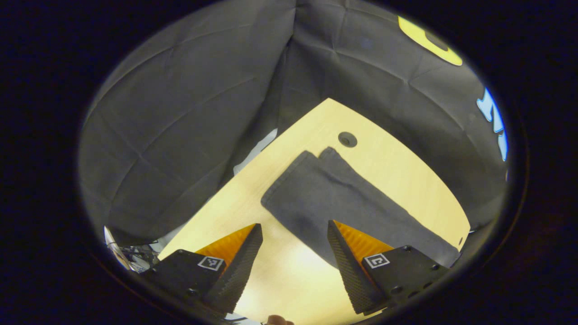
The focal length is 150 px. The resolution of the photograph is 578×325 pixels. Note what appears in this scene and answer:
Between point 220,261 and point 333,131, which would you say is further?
point 333,131

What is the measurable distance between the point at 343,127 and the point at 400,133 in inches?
14.43

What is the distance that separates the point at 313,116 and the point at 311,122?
3.1 cm

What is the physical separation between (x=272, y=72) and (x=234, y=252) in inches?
37.72

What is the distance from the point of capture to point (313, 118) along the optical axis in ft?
1.406

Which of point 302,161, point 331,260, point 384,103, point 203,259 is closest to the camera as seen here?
point 203,259

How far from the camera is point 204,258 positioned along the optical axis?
6.2 centimetres

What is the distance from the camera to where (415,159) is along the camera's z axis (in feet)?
1.252

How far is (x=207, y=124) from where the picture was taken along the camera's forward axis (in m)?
0.605

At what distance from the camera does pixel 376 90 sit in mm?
479

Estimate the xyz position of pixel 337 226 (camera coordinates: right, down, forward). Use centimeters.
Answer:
(4.6, 7.1, 13.1)

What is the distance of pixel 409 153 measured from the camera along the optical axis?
15.46 inches

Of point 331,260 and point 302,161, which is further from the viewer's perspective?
point 302,161

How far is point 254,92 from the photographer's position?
72.9 centimetres

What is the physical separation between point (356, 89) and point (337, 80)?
0.365 ft

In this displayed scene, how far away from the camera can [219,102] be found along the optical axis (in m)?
0.582

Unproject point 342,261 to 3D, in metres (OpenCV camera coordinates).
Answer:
(0.039, 0.084, 0.085)

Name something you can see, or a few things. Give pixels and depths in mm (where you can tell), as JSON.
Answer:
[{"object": "dark grey jeans", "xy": [334, 198]}, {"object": "pale wooden table", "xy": [407, 171], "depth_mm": 353}, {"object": "legs", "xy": [310, 218]}]
